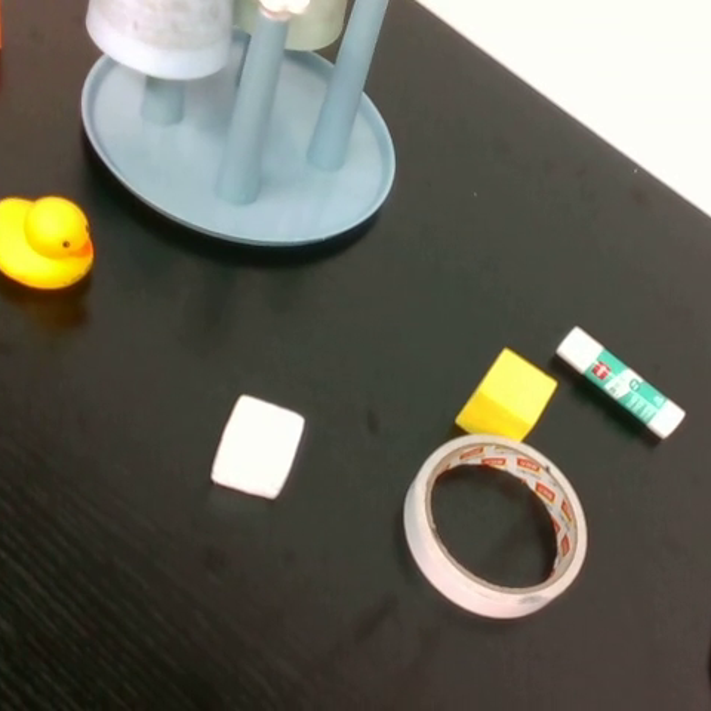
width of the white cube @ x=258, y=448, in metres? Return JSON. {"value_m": 0.035}
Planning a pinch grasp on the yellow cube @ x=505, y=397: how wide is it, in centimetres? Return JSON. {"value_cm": 3.7}
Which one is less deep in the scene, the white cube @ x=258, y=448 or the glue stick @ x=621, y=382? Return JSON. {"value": "white cube"}
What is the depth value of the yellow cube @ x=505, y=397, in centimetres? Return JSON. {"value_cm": 47.3}
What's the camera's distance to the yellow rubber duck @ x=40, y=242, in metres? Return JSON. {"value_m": 0.444}
